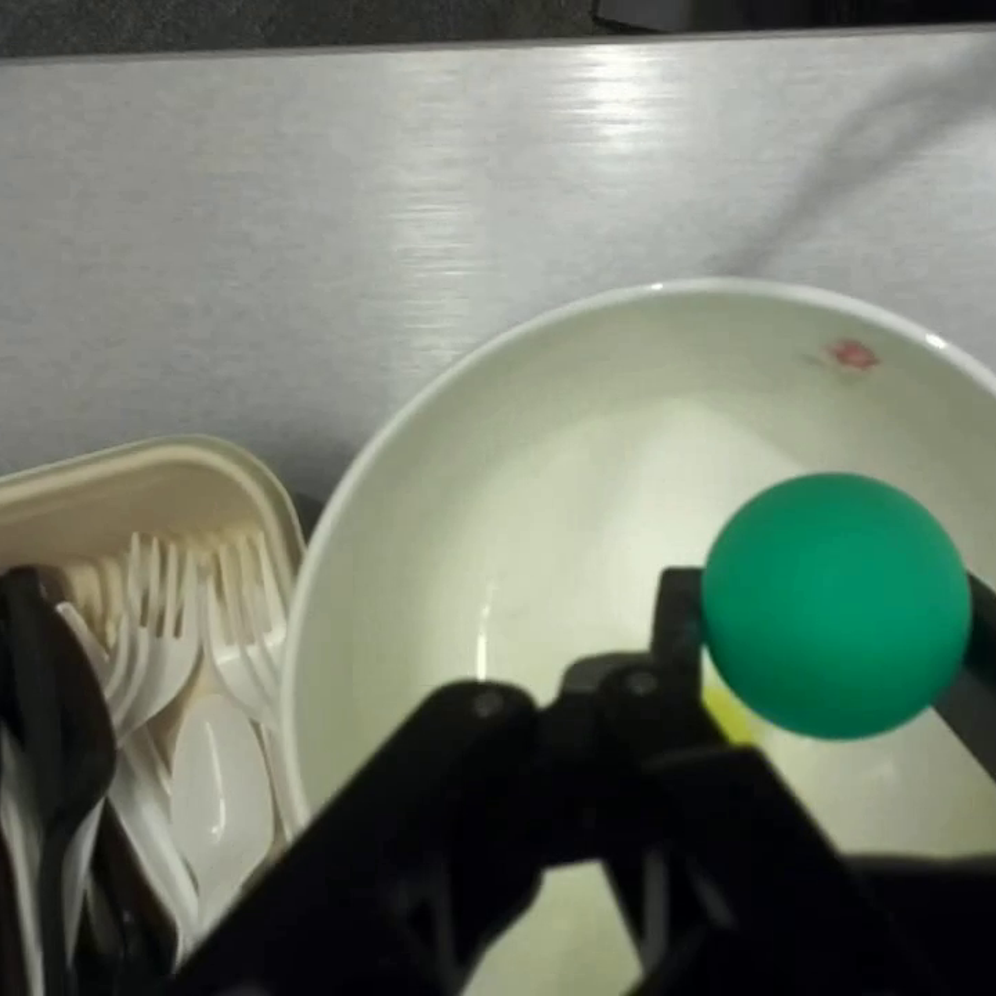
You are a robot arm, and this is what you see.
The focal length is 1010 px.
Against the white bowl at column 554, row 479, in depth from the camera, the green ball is closer.
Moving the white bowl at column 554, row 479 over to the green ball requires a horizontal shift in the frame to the right.
